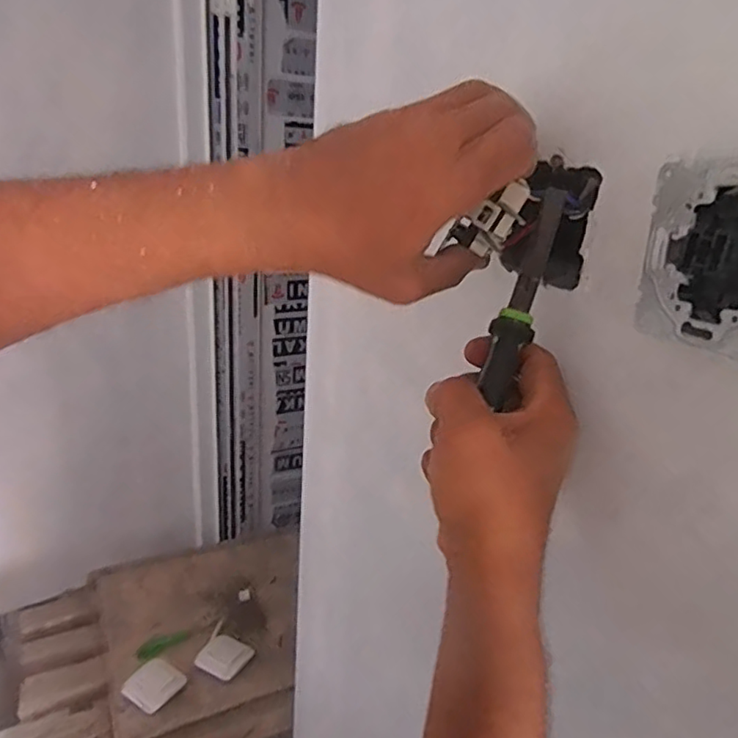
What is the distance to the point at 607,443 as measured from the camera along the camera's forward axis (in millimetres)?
308

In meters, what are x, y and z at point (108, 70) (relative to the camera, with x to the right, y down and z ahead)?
(-0.473, -0.543, 1.075)

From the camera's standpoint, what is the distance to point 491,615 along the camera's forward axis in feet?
0.869

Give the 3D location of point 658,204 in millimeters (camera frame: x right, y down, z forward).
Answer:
(121, -69, 248)

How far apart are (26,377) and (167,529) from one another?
50.5cm

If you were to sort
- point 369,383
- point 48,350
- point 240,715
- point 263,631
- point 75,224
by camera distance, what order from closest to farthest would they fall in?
point 75,224 < point 369,383 < point 240,715 < point 263,631 < point 48,350

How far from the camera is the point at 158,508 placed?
148.7 cm

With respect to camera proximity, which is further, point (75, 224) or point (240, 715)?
point (240, 715)

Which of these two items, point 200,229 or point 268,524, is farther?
point 268,524

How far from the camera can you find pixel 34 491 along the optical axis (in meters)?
1.357

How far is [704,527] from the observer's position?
0.270 m

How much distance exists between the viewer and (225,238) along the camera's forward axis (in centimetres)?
27.1

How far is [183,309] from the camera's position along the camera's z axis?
135.0 cm

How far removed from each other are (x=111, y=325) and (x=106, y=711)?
2.481 ft

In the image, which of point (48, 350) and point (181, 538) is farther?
point (181, 538)

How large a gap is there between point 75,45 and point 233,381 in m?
0.708

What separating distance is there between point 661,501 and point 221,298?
1.129 meters

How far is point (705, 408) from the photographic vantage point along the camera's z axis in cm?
26.1

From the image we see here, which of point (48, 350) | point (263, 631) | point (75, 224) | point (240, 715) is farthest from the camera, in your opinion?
point (48, 350)

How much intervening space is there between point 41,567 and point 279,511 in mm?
571

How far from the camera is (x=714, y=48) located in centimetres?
24.4

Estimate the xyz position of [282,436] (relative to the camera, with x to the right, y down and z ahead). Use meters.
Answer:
(-0.215, 0.166, 1.462)

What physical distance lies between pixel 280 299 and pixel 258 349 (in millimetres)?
123
